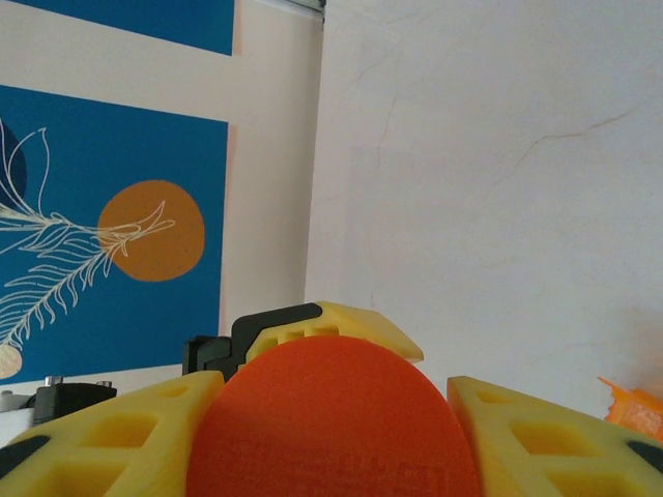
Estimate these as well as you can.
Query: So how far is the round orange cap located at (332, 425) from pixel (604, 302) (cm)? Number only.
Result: 29.7
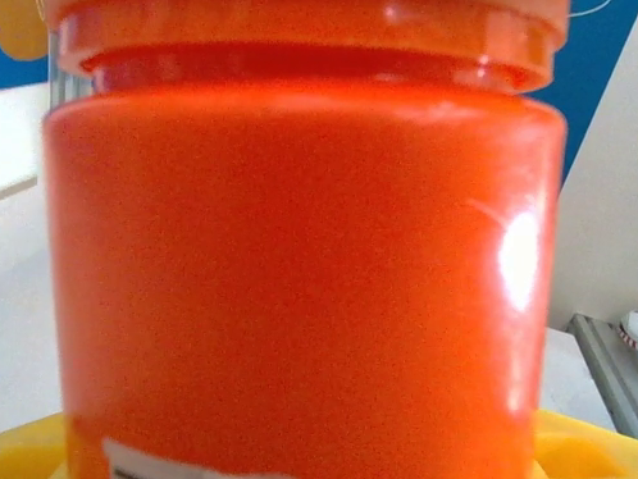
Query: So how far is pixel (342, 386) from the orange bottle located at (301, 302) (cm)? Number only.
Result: 0.9
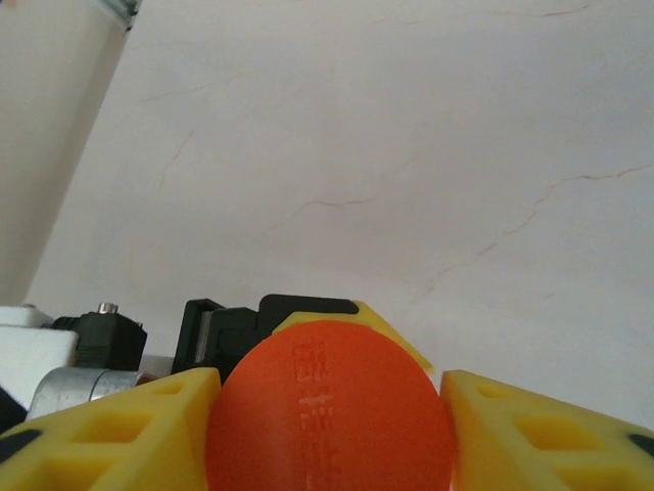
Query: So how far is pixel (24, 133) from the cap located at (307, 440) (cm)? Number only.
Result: 71.6
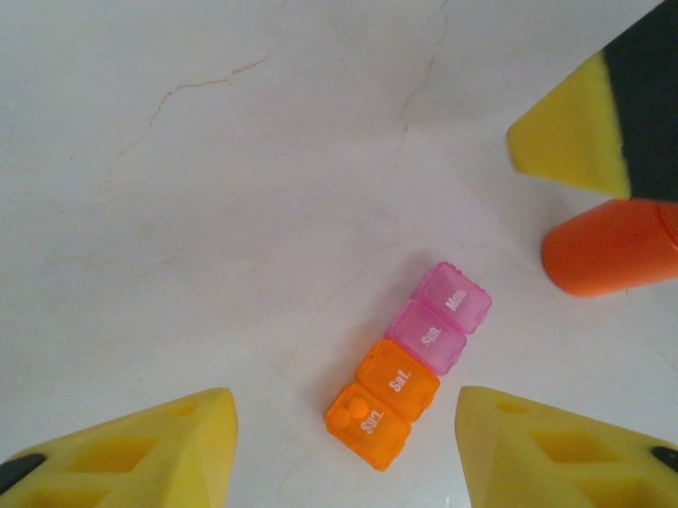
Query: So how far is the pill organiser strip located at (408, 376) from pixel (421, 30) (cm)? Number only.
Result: 25.5
